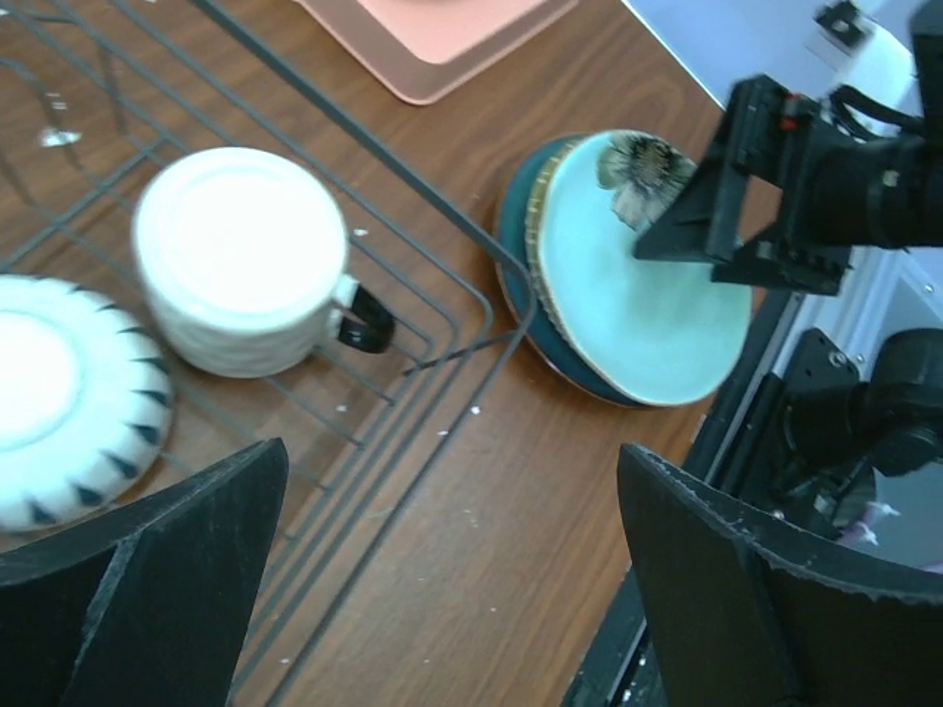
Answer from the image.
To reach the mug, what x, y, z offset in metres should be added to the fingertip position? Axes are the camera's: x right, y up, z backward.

(-0.090, 0.076, -0.083)

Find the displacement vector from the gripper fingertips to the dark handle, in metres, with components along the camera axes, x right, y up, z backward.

(-0.048, 0.035, -0.148)

